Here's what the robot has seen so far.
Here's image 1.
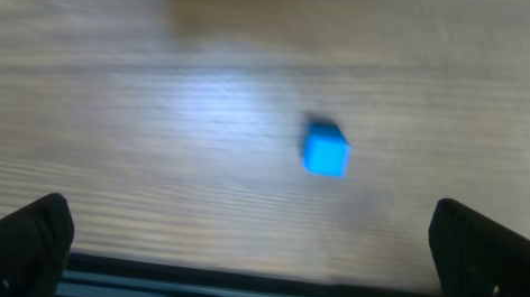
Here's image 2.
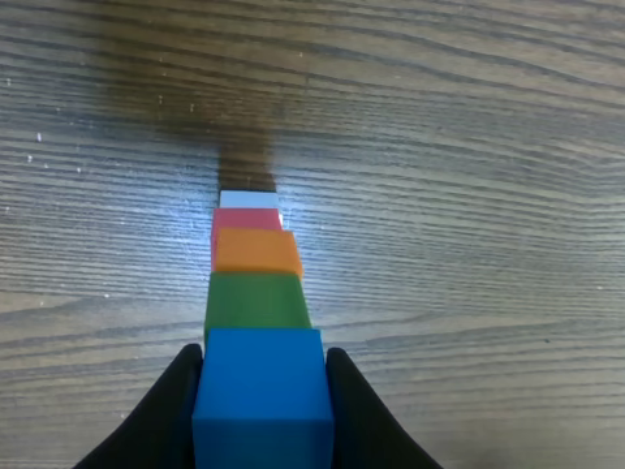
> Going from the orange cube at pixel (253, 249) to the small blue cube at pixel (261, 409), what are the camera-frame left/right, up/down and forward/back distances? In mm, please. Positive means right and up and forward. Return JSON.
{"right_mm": 3, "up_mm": -28, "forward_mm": -51}
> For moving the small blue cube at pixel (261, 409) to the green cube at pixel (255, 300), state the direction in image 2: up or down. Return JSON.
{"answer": "up"}
